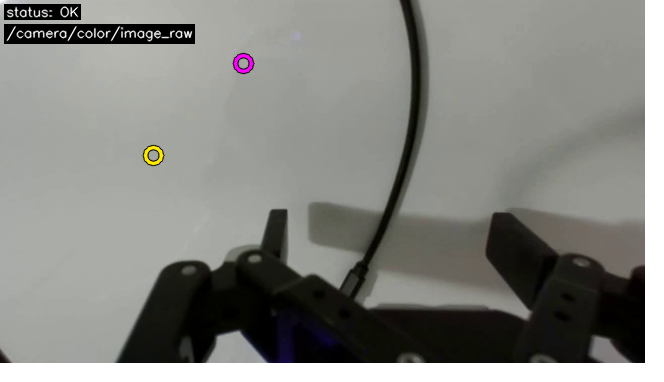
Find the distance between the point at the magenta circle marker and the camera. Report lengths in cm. It's 14.8 cm away.
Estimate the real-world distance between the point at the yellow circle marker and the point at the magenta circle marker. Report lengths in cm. About 5.7 cm apart.
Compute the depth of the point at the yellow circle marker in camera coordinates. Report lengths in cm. 16.2 cm, roughly.
